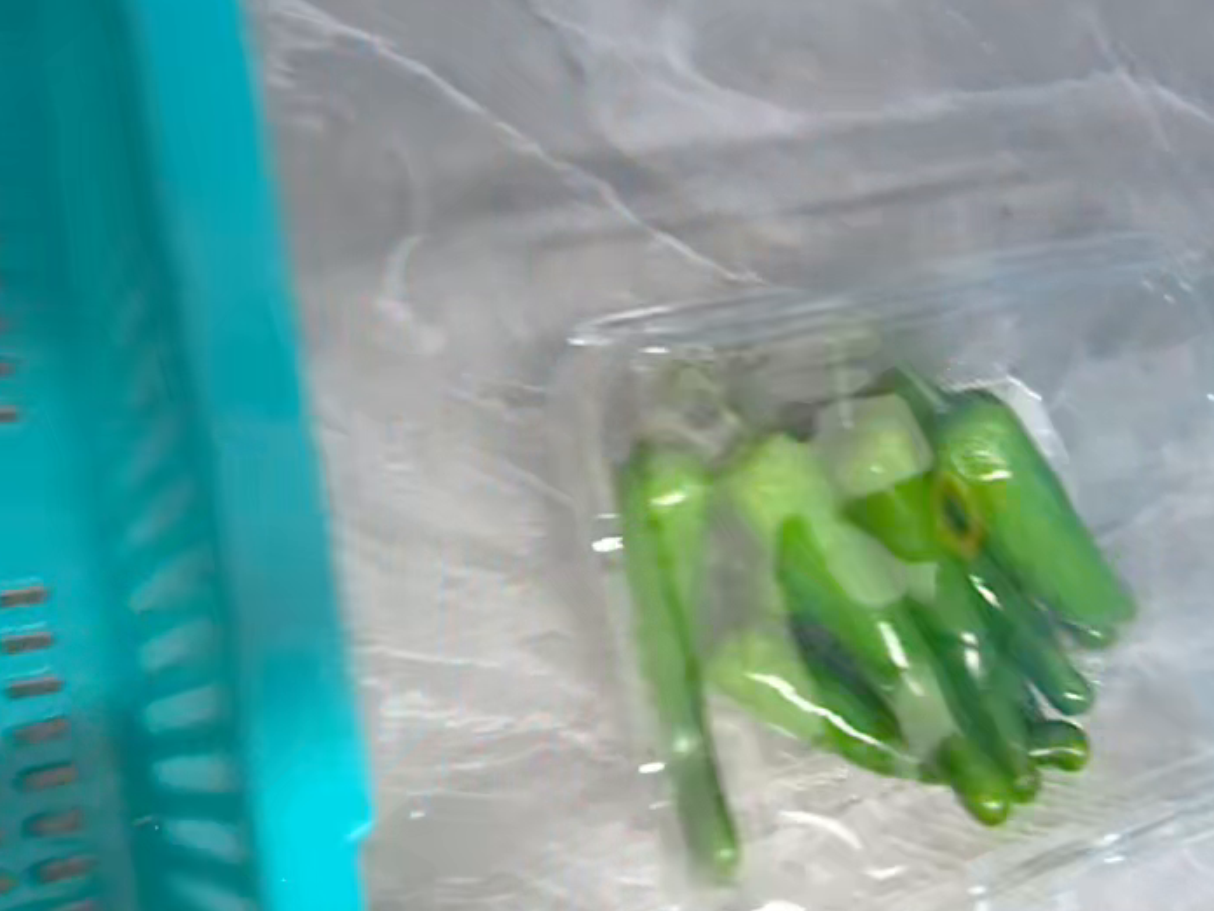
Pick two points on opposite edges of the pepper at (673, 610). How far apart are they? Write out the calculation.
Actual size ≈ 10.0 cm
Endpoints: (661, 446), (693, 862)
Size in the image = √((693 - 661)² + (862 - 446)²) = 417 px
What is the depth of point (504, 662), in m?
0.28
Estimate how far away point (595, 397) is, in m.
0.29
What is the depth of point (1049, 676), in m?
0.29
